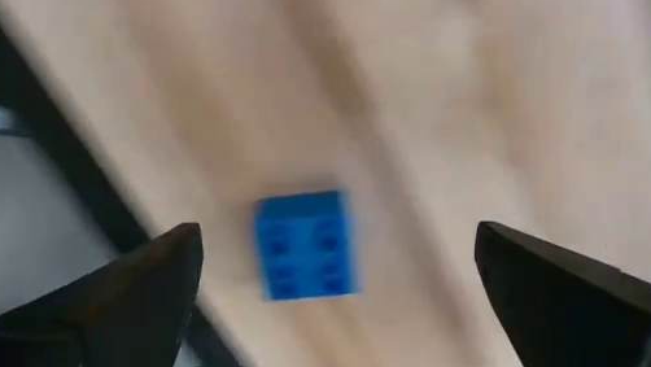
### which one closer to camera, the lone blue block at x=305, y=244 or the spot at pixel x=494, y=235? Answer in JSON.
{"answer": "spot at pixel x=494, y=235"}

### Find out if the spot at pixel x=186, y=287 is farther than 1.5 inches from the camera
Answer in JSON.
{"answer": true}

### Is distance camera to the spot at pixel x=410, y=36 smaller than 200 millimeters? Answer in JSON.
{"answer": true}

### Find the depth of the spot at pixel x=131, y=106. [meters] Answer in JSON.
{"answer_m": 0.145}

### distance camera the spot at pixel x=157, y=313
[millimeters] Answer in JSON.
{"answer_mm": 81}

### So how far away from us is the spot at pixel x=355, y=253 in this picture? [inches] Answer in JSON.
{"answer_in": 6.6}

